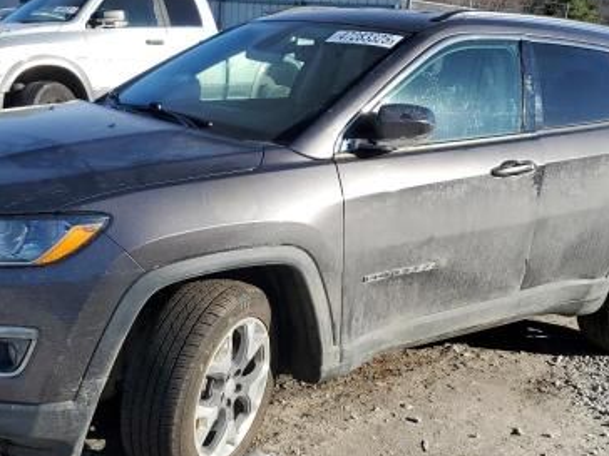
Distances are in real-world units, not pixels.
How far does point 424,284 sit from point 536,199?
0.80 meters

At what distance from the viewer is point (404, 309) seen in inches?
150

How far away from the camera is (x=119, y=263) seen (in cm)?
290

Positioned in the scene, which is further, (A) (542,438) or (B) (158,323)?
(A) (542,438)

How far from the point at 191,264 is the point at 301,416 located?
138cm

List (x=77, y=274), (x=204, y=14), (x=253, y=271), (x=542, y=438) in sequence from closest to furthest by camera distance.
(x=77, y=274) → (x=253, y=271) → (x=542, y=438) → (x=204, y=14)

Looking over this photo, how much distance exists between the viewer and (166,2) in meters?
10.7

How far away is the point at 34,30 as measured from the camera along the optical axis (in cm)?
952

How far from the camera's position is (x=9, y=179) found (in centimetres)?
304

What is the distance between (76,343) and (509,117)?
7.88ft

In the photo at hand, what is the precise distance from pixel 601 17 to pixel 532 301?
51894 mm

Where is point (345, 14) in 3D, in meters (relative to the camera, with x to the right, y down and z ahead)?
(0.20, -1.06, 4.54)

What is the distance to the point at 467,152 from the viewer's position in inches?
158

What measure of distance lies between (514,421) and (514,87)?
1623mm

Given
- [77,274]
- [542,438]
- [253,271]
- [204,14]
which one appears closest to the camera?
[77,274]

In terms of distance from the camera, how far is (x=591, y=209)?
4566 mm

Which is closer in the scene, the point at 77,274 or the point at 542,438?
the point at 77,274

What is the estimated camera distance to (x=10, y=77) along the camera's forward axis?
359 inches

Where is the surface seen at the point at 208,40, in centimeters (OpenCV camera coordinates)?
(-52, -101, 488)

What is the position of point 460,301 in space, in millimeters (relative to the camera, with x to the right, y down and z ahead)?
(709, 335, 4047)

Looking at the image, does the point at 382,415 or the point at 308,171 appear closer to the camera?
the point at 308,171

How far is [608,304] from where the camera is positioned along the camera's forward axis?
16.5ft

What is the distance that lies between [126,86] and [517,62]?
6.49 ft
